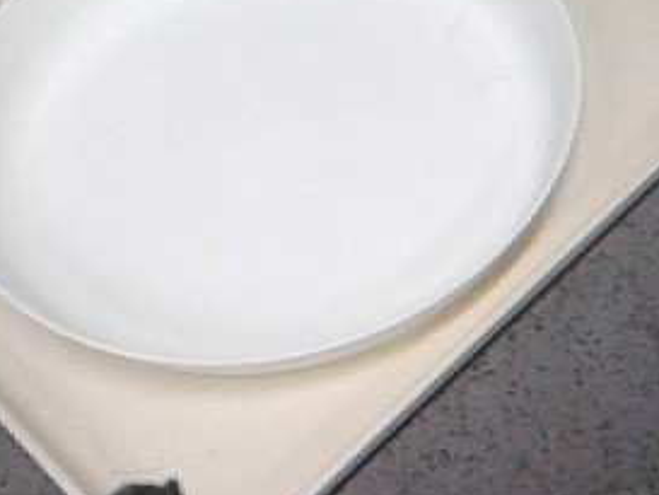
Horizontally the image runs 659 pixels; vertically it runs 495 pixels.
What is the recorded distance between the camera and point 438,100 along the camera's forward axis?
35.5 centimetres

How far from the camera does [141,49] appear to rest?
38.7cm

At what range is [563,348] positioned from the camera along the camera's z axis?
1.001ft

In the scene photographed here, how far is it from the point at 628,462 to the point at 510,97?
0.389 ft

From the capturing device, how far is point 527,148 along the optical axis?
336 millimetres

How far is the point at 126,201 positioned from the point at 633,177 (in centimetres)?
14.6

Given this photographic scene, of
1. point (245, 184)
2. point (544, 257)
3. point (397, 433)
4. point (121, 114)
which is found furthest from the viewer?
point (121, 114)

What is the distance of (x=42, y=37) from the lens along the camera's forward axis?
384 millimetres

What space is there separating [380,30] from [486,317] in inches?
4.44

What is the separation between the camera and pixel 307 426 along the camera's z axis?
0.302m

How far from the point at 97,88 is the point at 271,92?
2.17 inches

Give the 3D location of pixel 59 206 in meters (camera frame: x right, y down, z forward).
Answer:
(-0.078, -0.012, 0.355)

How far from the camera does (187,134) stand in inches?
14.32

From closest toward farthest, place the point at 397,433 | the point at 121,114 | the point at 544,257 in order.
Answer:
the point at 397,433
the point at 544,257
the point at 121,114

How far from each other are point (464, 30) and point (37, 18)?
0.133 m

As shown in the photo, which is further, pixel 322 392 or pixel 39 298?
pixel 39 298

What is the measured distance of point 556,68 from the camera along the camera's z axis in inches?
13.56

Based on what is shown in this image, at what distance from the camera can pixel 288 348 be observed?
0.313 meters

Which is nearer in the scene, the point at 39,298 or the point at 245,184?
the point at 39,298

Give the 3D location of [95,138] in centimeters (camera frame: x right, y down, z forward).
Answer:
(-7.0, -3.3, 36.8)

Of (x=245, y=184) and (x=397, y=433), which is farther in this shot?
(x=245, y=184)

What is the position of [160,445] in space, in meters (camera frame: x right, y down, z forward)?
(-0.043, 0.051, 0.306)

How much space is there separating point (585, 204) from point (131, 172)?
13.4 cm
